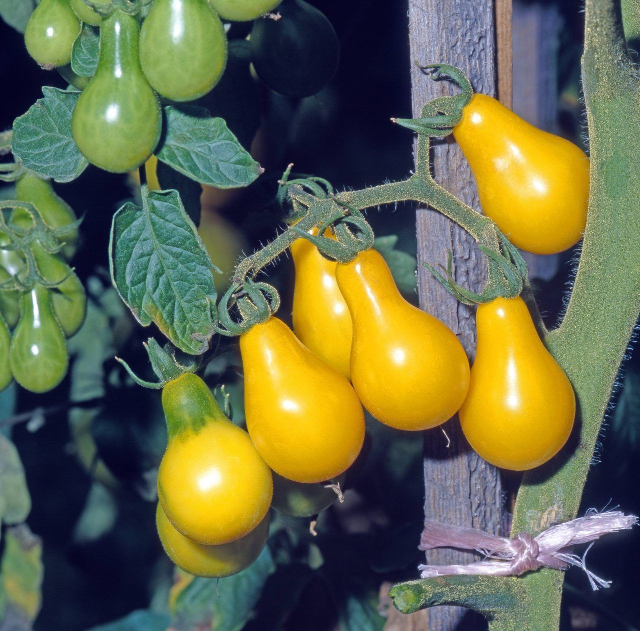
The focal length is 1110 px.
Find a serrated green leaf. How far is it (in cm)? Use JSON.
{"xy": [163, 270], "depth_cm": 31.2}
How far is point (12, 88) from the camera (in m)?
0.419
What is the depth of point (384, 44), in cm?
43.1
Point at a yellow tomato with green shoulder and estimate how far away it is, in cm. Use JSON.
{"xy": [209, 468], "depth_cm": 29.8}
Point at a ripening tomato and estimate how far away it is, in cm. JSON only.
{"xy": [399, 350], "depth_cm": 29.5}
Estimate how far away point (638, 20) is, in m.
0.310
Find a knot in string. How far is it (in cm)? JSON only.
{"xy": [525, 553], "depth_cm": 32.5}
